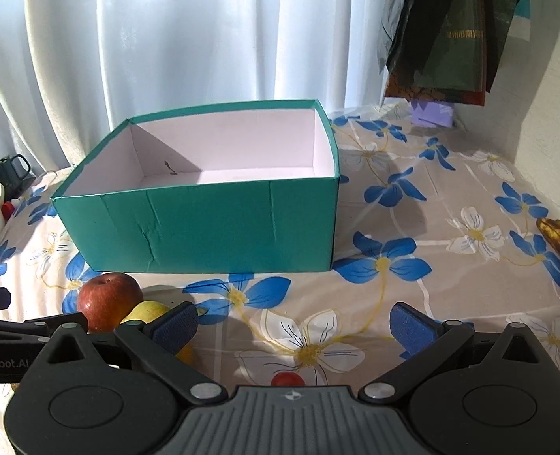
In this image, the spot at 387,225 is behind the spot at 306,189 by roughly 11 cm.
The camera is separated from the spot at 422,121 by 44 cm.
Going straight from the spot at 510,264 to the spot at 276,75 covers 52 cm.
